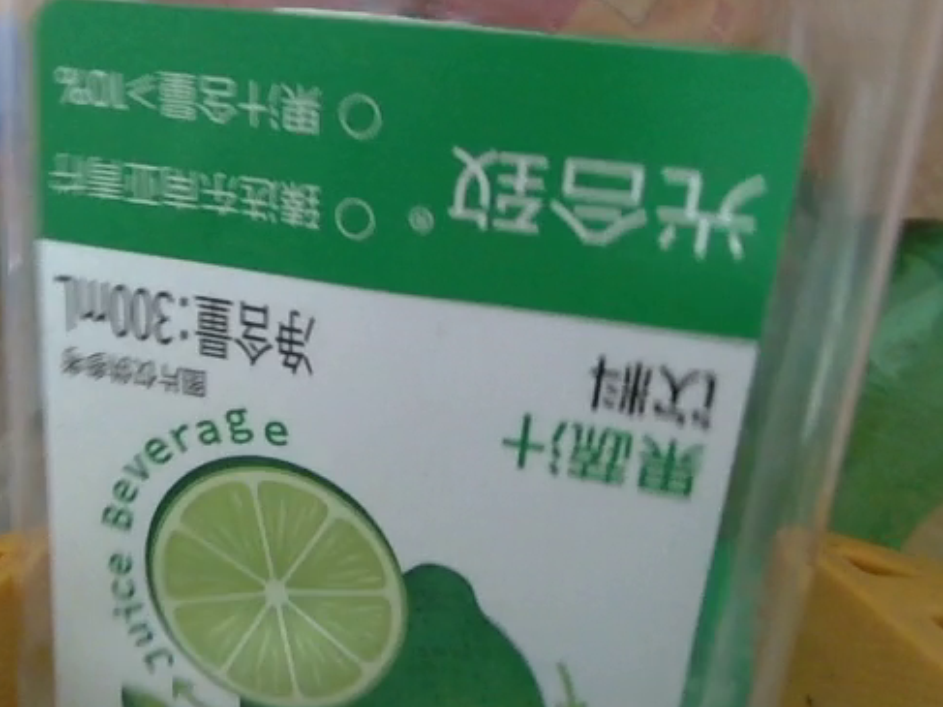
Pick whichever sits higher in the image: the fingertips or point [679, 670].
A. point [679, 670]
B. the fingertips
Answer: B
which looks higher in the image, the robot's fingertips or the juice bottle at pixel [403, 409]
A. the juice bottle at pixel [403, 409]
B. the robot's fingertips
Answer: A
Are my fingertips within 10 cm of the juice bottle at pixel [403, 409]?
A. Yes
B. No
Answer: A
